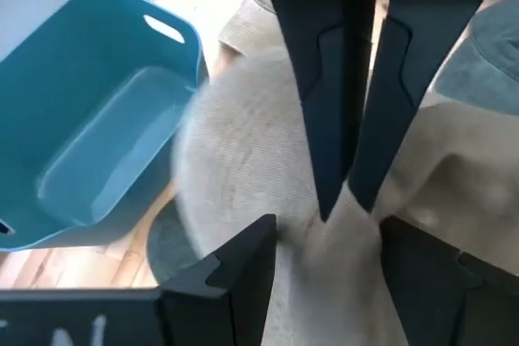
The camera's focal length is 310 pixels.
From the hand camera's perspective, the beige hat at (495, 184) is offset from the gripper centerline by 0.4 in up.
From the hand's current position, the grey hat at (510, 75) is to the right.
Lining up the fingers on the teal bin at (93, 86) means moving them 11.2 in left and 1.1 in up.
